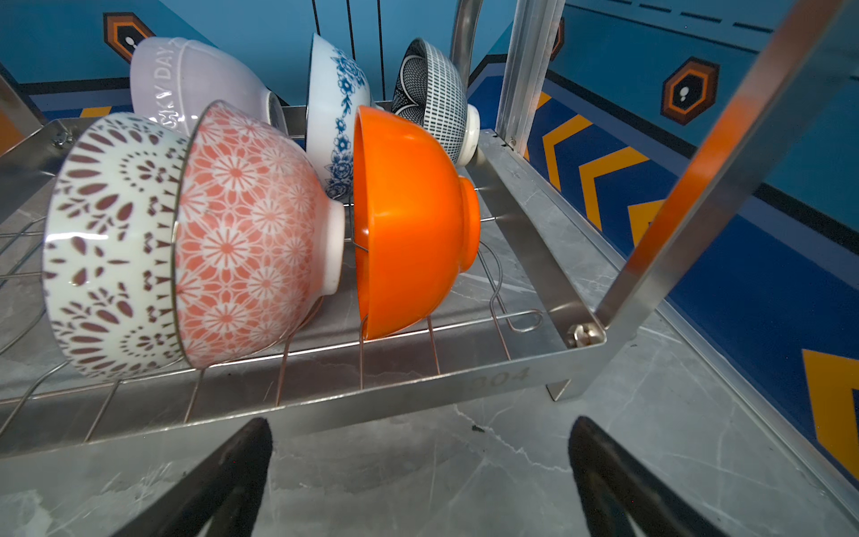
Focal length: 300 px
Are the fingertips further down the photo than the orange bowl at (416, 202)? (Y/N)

Y.

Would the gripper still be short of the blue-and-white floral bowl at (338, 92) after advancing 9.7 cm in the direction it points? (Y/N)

Y.

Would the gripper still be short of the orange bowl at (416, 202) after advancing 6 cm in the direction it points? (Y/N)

N.

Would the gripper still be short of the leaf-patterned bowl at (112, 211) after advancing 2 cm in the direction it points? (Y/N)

Y.

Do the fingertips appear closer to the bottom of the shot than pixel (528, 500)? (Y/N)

N.

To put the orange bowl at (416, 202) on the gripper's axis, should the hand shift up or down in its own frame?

Up.

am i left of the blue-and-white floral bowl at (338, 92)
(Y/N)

N.

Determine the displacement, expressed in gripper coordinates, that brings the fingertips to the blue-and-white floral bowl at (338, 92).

Left: 5.4 cm / up: 9.2 cm / forward: 15.4 cm.

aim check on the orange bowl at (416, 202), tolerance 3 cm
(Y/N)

N.

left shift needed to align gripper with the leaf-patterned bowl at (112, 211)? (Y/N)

Y.

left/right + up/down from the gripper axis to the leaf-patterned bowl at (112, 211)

Left: 10.4 cm / up: 5.7 cm.

